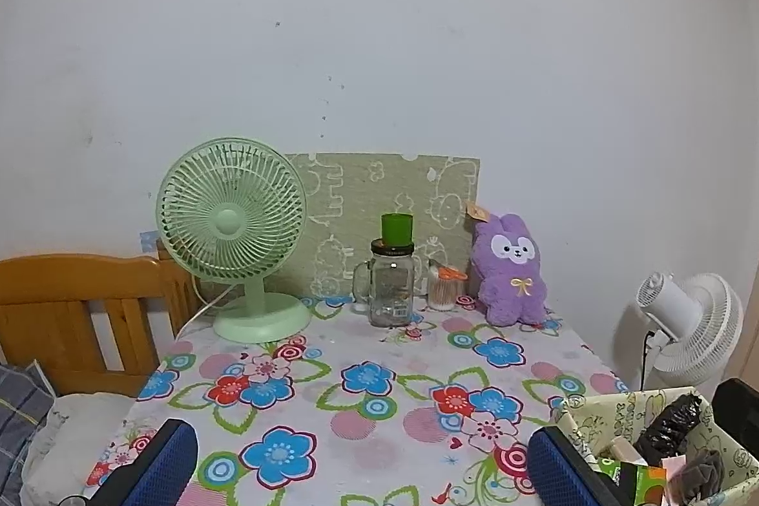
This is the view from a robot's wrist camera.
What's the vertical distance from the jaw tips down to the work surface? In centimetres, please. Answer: 23.1 centimetres.
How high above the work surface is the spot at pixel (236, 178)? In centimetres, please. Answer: 26.9 centimetres.
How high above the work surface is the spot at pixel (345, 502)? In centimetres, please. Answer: 0.0 centimetres.
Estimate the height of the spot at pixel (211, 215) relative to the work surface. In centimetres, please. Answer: 22.2 centimetres.
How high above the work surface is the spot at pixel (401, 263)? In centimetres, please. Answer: 11.2 centimetres.
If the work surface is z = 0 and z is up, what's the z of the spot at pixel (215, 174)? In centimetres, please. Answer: 27.7 centimetres.
